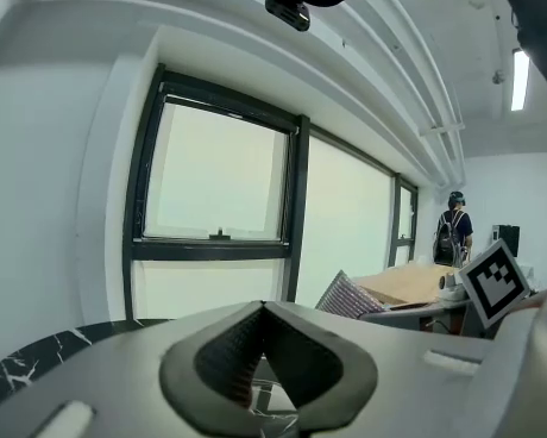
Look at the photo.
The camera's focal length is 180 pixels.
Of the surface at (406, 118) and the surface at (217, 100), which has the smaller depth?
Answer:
the surface at (217, 100)
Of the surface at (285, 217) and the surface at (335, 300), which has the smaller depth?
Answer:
the surface at (335, 300)
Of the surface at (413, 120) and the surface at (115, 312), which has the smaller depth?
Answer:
the surface at (115, 312)
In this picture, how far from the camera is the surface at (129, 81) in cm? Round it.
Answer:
38 cm
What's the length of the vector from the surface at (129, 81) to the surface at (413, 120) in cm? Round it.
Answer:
188 cm
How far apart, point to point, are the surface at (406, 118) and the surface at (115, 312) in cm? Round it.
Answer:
219 cm
